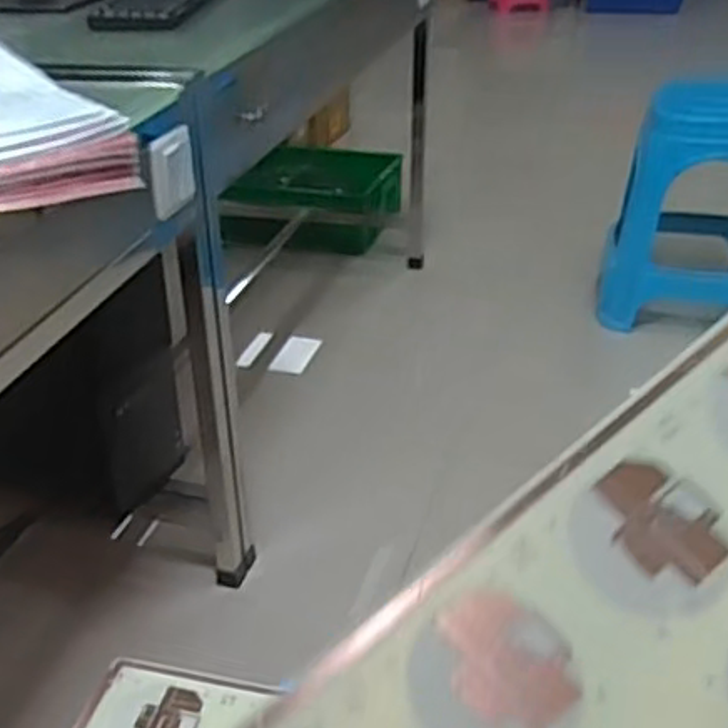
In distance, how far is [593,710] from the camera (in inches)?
13.48

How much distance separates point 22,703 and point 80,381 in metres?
0.44

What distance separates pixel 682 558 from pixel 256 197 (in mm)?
1938

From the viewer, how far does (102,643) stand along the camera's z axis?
1250 millimetres

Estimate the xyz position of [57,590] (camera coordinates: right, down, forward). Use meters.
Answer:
(-0.435, 0.321, 1.277)

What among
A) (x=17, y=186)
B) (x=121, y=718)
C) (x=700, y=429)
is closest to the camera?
(x=700, y=429)

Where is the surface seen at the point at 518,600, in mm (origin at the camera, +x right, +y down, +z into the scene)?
(59, 91, 360)

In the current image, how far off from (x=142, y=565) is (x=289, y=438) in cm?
52.7

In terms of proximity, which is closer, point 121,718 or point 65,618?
point 121,718

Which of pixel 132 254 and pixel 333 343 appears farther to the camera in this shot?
pixel 333 343

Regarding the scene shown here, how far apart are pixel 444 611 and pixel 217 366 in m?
0.88

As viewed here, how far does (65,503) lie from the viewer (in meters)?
1.30

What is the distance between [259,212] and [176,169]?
3.996 feet

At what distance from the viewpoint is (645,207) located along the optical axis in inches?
75.99

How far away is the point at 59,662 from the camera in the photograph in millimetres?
1214

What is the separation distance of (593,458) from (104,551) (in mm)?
1070

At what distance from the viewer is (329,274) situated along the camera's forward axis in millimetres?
2301

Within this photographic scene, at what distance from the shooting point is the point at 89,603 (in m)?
1.29

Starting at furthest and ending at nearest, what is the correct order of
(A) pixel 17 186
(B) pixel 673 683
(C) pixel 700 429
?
(A) pixel 17 186, (C) pixel 700 429, (B) pixel 673 683

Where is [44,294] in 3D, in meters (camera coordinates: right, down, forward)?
(-0.280, -0.061, 0.804)

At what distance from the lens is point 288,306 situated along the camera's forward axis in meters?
2.26

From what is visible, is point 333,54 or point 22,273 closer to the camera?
point 22,273

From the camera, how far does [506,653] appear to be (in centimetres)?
35.0
